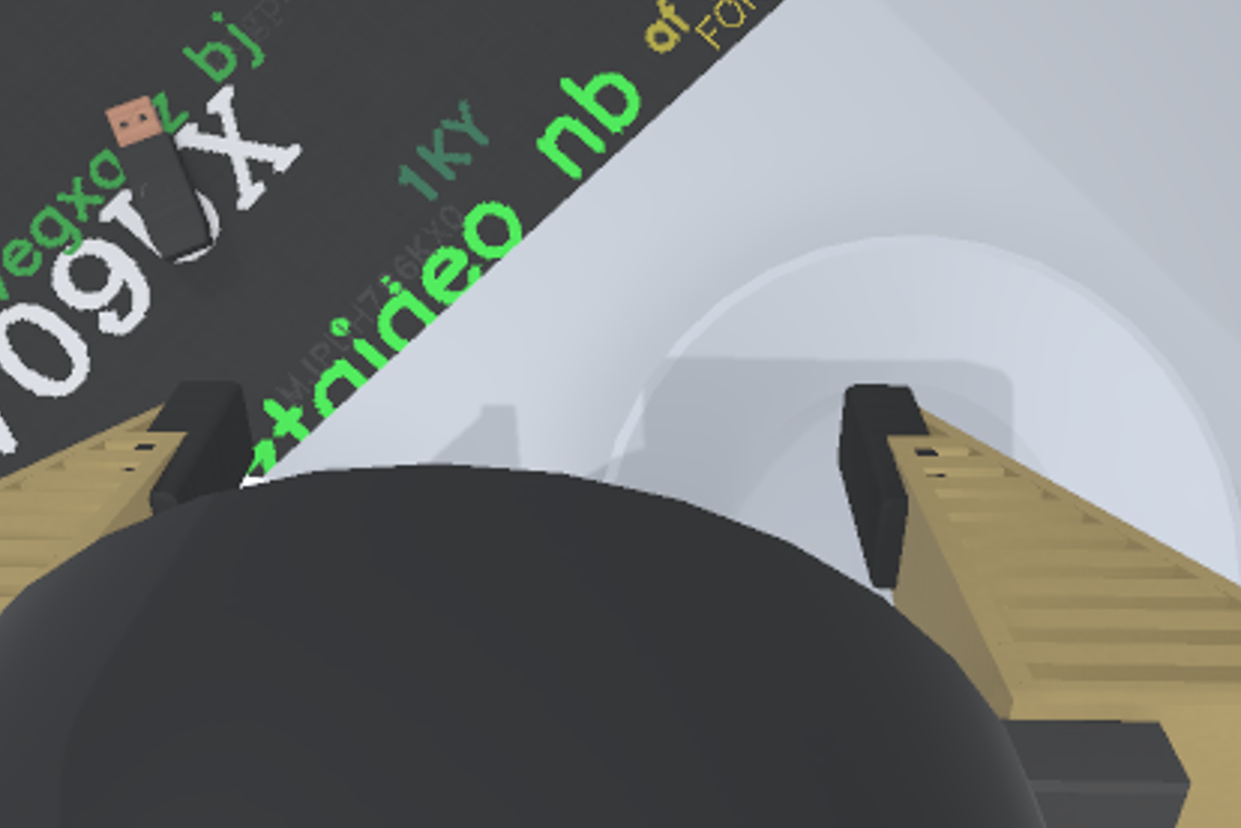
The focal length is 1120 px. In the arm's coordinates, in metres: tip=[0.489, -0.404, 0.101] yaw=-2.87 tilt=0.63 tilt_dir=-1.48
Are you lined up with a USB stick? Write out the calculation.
USB stick: pixel (160, 181)
Where the gripper would land if lowered straight down: (510, 444)
Offset right in the image ~ -0.097 m
Offset up in the image ~ 0.072 m
Image right, in the arm's axes = (cos(yaw), sin(yaw)) = (cos(-2.87), sin(-2.87)) = (-0.963, -0.268)
Image up, in the arm's axes = (-sin(yaw), cos(yaw)) = (0.268, -0.963)
Move = offset right * image right + offset up * image up = -0.097 * (-0.963, -0.268) + 0.072 * (0.268, -0.963) = (0.113, -0.043) m
Goal = tip + move = (0.489, -0.404) + (0.113, -0.043) = (0.602, -0.447) m
Length of the move = sqrt(0.113**2 + (-0.043)**2) = 0.121 m
Lined up (within 0.02 m)? 0.121 >= 0.02, so no
